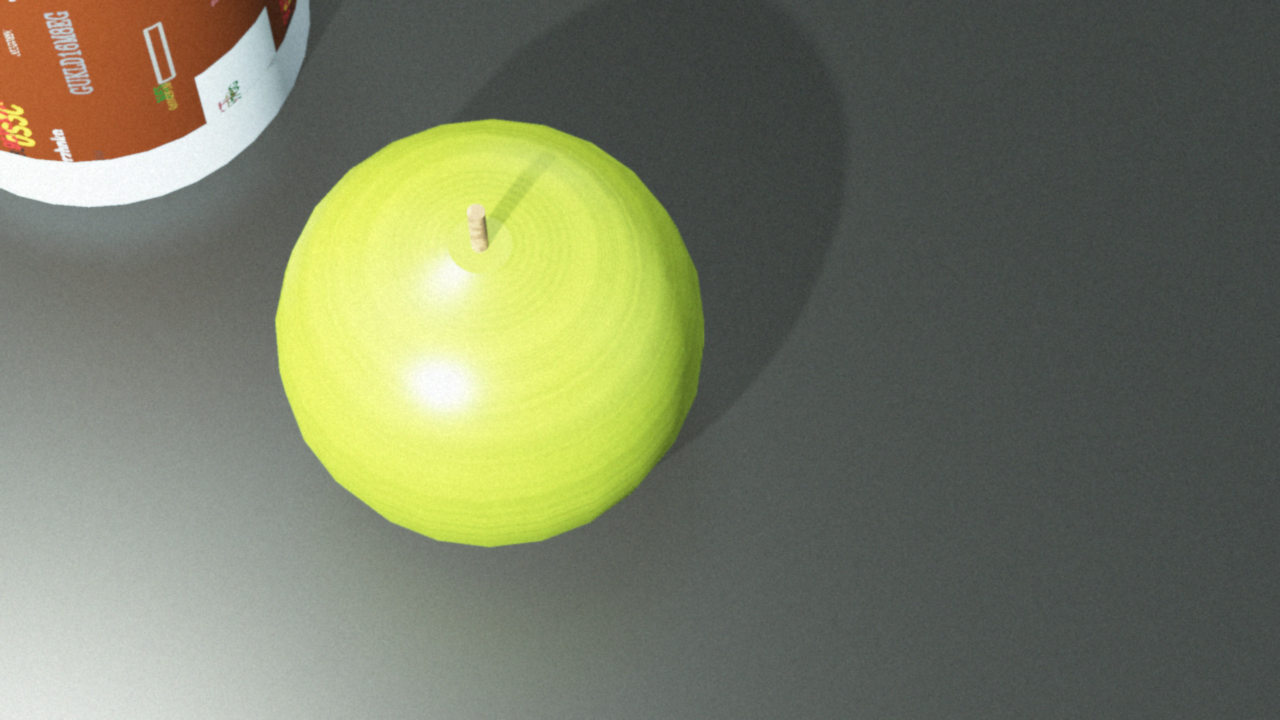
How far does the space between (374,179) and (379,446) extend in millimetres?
39

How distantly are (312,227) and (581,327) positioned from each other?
0.149 feet

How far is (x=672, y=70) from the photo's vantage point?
1.802 ft

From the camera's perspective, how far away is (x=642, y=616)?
0.51 m

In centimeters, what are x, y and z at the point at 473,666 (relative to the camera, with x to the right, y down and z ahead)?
(-2.5, 4.6, 50.7)

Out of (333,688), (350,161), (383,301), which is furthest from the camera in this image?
(350,161)

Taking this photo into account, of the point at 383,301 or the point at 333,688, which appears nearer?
the point at 383,301

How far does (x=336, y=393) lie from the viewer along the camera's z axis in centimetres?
47.7

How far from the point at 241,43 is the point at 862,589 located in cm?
12.7

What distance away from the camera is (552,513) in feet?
1.59

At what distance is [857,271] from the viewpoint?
534mm

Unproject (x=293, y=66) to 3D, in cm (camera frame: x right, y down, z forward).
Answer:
(-5.6, -4.8, 54.6)

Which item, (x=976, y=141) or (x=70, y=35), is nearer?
(x=70, y=35)

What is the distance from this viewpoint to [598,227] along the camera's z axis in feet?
1.56

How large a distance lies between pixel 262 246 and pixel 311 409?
61 millimetres

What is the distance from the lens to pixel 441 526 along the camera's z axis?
48.6cm

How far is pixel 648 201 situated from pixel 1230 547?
0.346 ft

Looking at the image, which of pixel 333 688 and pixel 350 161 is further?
pixel 350 161

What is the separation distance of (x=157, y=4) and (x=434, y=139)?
0.05 metres

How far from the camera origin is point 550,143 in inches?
19.16

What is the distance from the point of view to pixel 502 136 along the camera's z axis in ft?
1.59

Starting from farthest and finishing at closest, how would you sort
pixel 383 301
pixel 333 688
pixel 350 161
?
pixel 350 161 > pixel 333 688 > pixel 383 301

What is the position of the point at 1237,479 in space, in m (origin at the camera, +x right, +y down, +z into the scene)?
(0.092, 0.018, 0.518)
